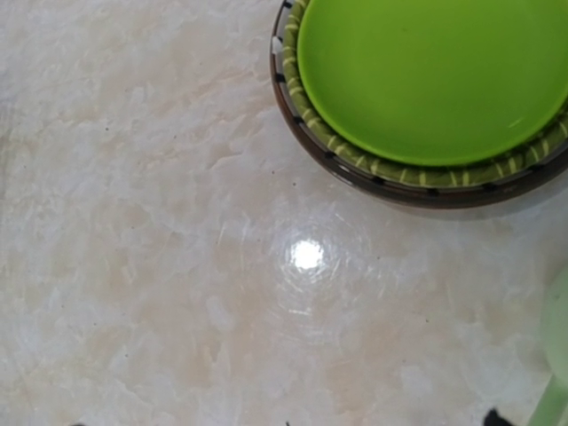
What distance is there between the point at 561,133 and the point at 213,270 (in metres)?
0.218

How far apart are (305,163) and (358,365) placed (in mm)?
127

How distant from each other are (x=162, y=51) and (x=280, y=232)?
0.601 feet

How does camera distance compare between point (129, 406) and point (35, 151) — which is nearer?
point (129, 406)

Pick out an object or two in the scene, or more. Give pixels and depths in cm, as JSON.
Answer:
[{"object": "lime-green plate", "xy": [435, 75], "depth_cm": 22.6}, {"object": "dark striped plate", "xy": [372, 174], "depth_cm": 23.4}]

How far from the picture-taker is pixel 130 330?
30.7 centimetres

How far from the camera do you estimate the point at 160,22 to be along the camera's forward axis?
0.356m

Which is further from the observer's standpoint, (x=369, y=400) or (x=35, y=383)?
(x=35, y=383)

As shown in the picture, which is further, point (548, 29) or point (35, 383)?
point (35, 383)

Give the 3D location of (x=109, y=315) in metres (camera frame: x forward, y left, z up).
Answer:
(0.316, 0.125, -0.075)

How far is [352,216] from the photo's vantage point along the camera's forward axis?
26.9cm

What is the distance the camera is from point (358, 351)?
0.253 m

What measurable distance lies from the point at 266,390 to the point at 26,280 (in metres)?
0.231

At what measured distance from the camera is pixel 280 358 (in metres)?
0.267

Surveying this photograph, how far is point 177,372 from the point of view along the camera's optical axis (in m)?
0.289

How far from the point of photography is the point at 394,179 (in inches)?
8.72

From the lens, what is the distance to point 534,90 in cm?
20.2

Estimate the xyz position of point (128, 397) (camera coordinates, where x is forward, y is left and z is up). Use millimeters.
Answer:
(298, 107, -130)
